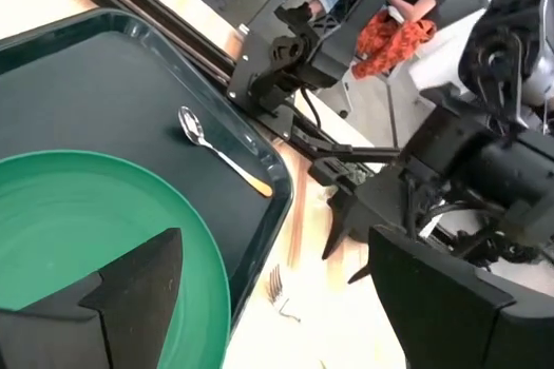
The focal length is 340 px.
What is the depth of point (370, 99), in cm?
326.2
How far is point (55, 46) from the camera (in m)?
0.38
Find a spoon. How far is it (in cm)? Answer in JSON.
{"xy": [189, 120], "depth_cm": 43.8}
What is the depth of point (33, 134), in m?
0.32
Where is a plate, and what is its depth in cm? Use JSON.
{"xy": [51, 211], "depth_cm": 29.1}
